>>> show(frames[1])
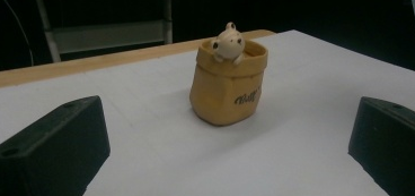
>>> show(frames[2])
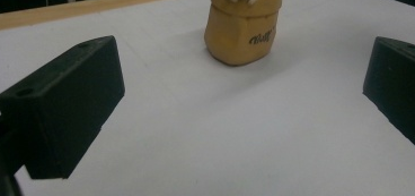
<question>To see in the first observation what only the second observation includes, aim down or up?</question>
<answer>down</answer>
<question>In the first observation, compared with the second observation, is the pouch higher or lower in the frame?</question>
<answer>lower</answer>
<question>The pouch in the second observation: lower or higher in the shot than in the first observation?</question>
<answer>higher</answer>
